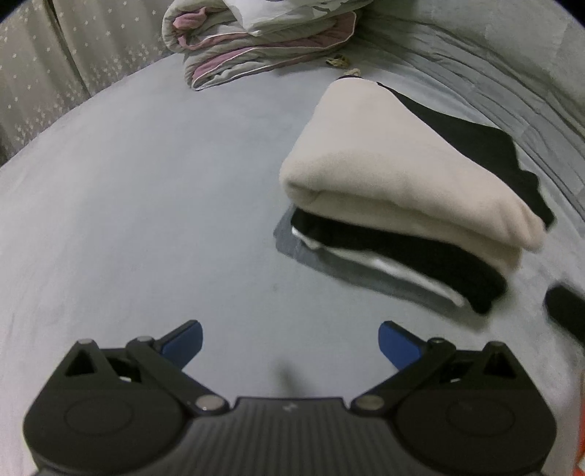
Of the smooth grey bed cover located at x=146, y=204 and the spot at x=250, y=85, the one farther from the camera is the spot at x=250, y=85.
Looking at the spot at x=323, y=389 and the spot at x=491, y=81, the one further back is the spot at x=491, y=81.
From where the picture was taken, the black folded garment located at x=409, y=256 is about 0.200 m away.
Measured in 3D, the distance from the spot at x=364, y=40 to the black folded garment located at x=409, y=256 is 0.655 m.
